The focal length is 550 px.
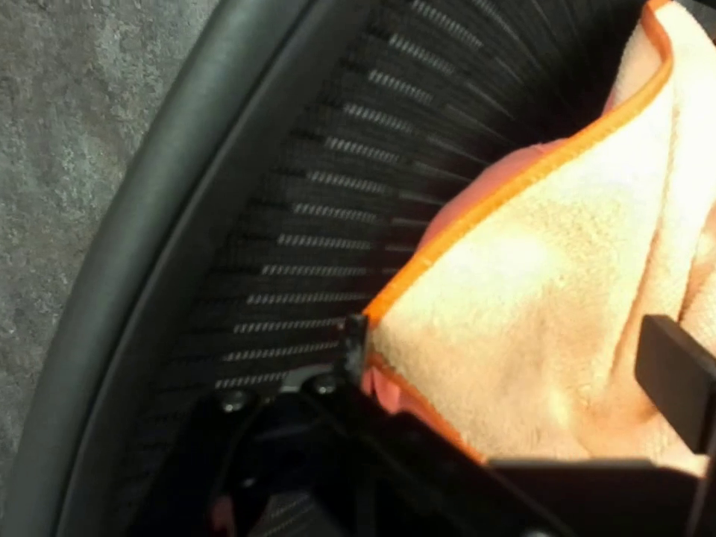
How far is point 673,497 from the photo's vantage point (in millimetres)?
84

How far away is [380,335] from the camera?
0.516 ft

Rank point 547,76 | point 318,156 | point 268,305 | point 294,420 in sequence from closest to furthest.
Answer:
point 294,420 → point 318,156 → point 268,305 → point 547,76

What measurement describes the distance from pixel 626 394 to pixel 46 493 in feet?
0.585

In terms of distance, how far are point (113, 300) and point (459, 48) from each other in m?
0.111

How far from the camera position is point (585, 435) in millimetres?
185

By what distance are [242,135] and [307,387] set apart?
56mm

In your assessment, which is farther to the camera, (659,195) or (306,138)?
(659,195)

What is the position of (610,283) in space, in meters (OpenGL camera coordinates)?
(0.083, -0.005, -0.174)

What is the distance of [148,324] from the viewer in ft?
0.434

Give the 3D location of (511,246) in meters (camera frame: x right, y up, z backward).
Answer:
(0.048, 0.007, -0.167)

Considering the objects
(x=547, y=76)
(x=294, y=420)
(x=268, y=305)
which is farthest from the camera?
(x=547, y=76)

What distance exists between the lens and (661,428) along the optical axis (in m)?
0.179

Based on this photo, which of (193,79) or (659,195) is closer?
(193,79)

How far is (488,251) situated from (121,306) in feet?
0.334

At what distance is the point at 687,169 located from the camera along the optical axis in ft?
0.586

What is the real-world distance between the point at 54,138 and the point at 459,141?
48.61 inches

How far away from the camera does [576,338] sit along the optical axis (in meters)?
0.180

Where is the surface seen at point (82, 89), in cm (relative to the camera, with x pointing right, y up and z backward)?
(-55.7, 36.3, -115.4)

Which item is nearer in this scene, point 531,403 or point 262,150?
point 262,150

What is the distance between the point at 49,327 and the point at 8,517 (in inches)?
52.00

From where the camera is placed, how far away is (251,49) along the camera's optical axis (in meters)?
0.115

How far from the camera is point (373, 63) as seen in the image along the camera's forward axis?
134mm
